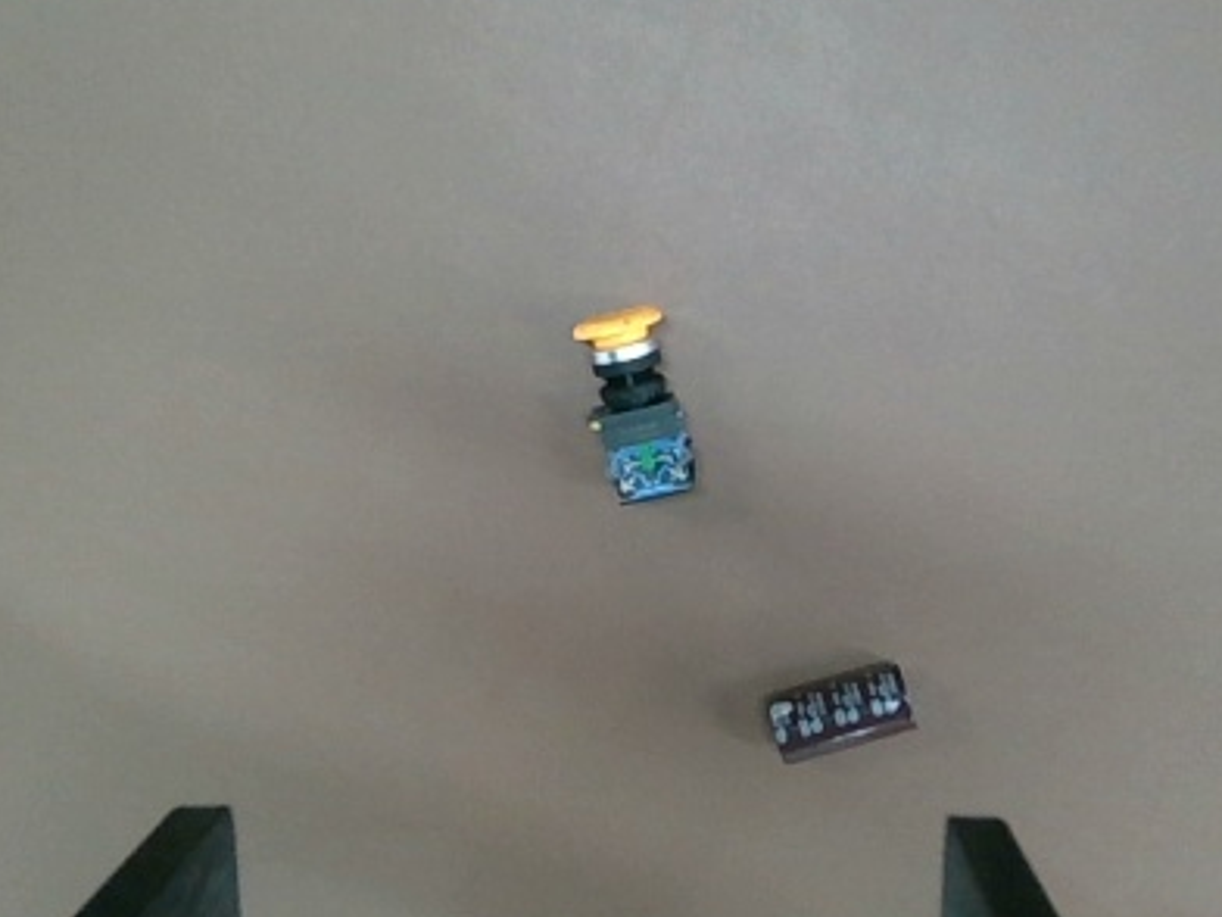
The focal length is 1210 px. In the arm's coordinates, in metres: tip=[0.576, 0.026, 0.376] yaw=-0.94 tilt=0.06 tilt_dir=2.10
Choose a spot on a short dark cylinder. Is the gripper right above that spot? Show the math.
Short dark cylinder: at (837, 709)
Going straight down, the gripper lands at: (699, 451)
Error right in the picture ≈ 0.060 m
Error up in the picture ≈ -0.114 m
Picture right, in the arm's axes = (cos(yaw), sin(yaw)) = (cos(-0.94), sin(-0.94)) = (0.590, -0.808)
Picture up, in the arm's axes = (-sin(yaw), cos(yaw)) = (0.808, 0.590)
Move = error right × picture right + error up × picture up = 0.060 × (0.590, -0.808) + (-0.114) × (0.808, 0.590) = (-0.057, -0.116) m
Target = tip + move = (0.576, 0.026) + (-0.057, -0.116) = (0.519, -0.090) m
Length of the move = √((-0.057)² + (-0.116)²) = 0.129 m
Lined up (within 0.02 m)? 0.129 ≥ 0.02, so no
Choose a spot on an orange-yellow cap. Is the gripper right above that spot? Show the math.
Orange-yellow cap: at (618, 329)
Going straight down, the gripper lands at: (699, 451)
Error right in the picture ≈ -0.033 m
Error up in the picture ≈ 0.055 m
Picture right, in the arm's axes = (cos(yaw), sin(yaw)) = (cos(-0.94), sin(-0.94)) = (0.590, -0.808)
Picture up, in the arm's axes = (-sin(yaw), cos(yaw)) = (0.808, 0.590)
Move = error right × picture right + error up × picture up = -0.033 × (0.590, -0.808) + 0.055 × (0.808, 0.590) = (0.025, 0.059) m
Target = tip + move = (0.576, 0.026) + (0.025, 0.059) = (0.601, 0.085) m
Length of the move = √(0.025² + 0.059²) = 0.064 m
Lined up (within 0.02 m)? 0.064 ≥ 0.02, so no
